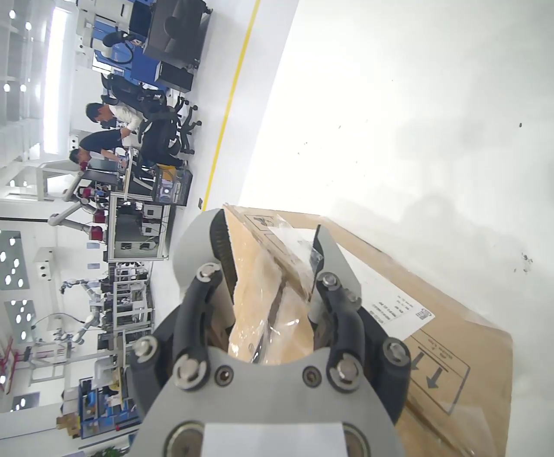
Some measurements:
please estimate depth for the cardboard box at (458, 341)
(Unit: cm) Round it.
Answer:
around 13 cm
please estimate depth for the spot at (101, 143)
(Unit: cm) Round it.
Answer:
around 275 cm
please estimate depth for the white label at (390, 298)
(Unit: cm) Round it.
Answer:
around 15 cm
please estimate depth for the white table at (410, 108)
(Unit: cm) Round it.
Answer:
around 22 cm
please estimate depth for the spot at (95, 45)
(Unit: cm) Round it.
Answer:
around 234 cm
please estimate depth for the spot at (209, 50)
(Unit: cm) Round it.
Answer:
around 246 cm
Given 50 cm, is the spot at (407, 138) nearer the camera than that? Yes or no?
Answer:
yes
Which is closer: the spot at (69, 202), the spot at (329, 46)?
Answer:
the spot at (329, 46)
